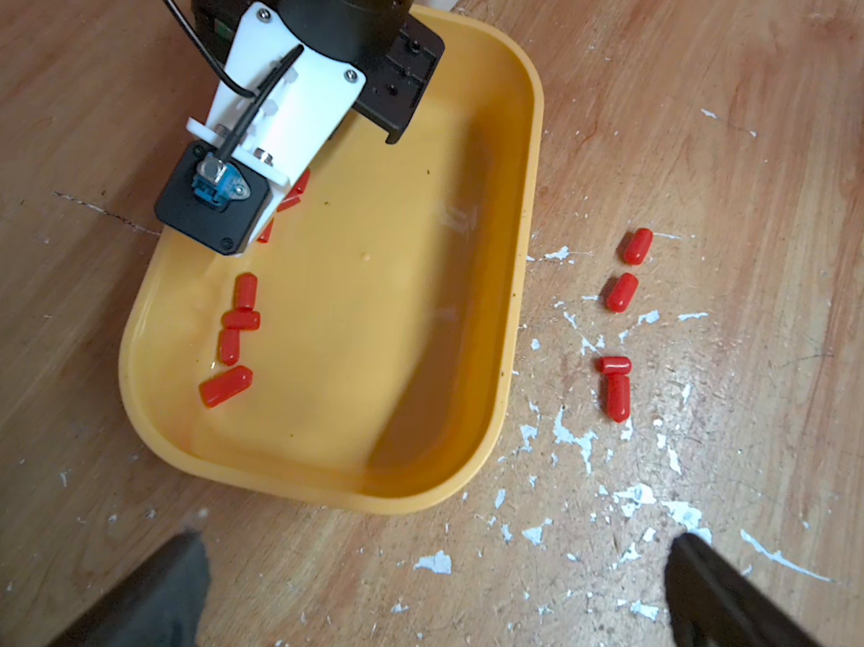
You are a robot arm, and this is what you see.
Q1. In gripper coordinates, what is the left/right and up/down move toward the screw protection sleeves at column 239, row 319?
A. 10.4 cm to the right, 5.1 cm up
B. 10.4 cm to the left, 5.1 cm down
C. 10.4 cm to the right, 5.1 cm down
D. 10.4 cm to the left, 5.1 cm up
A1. B

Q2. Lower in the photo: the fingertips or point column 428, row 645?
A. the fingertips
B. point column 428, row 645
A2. B

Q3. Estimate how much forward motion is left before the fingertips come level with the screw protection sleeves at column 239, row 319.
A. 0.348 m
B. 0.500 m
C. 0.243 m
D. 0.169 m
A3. D

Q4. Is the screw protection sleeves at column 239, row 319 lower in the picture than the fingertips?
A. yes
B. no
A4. B

